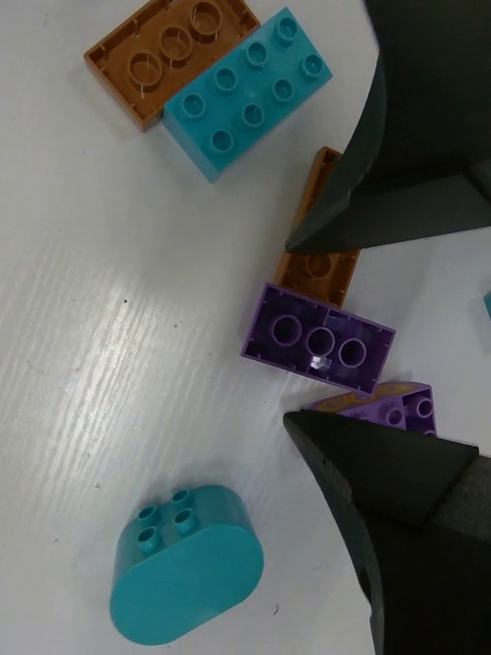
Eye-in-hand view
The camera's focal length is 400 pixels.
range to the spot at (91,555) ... 0.179 m.
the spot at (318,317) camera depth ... 0.168 m.
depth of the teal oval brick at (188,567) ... 0.156 m.
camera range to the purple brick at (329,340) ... 0.169 m.
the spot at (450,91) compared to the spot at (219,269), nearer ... The spot at (450,91).
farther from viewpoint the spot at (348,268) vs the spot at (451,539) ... The spot at (348,268).
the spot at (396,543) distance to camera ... 0.065 m.
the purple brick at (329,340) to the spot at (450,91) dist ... 0.126 m.
